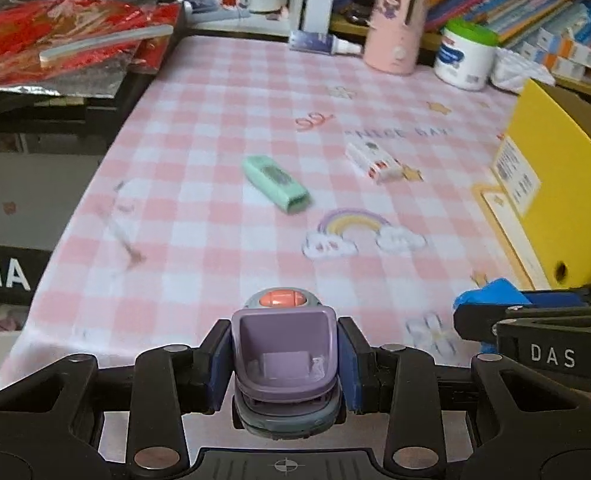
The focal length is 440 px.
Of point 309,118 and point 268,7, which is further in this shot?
point 268,7

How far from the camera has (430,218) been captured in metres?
0.394

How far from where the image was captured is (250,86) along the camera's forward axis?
0.554 meters

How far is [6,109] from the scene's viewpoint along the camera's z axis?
42.0cm

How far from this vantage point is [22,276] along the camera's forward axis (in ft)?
2.588

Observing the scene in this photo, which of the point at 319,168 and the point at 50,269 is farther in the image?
the point at 319,168

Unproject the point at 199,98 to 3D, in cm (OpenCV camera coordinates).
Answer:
(-11.7, -17.1, 51.0)

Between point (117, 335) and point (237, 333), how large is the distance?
6.15 inches

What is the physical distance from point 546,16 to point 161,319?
3.060ft

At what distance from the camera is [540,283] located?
13.75 inches

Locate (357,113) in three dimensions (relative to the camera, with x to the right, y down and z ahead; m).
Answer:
(0.078, -0.158, 0.536)

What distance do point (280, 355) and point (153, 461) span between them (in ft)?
0.287

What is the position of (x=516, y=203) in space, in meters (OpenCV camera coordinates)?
(0.231, -0.036, 0.421)

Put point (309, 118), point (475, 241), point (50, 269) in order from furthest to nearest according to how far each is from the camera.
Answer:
point (309, 118) → point (475, 241) → point (50, 269)

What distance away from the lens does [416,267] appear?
34.5 centimetres

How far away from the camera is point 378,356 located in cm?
10.7

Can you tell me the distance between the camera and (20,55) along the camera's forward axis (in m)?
0.420

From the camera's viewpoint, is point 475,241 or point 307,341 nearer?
point 307,341

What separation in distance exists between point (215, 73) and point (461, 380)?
0.566 m

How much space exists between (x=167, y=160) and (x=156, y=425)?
365 millimetres

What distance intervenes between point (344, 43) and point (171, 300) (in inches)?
22.02

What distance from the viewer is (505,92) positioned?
0.715 metres

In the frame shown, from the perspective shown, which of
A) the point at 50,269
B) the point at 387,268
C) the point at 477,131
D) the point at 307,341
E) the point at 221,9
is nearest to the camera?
the point at 307,341
